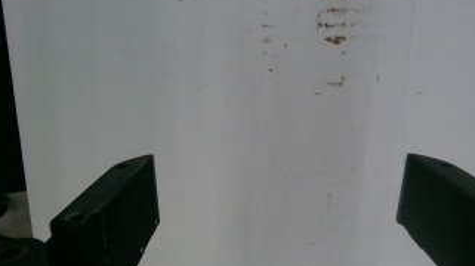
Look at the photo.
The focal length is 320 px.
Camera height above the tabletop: 24.9cm
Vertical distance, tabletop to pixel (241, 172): 0.0cm
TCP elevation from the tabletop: 14.2cm
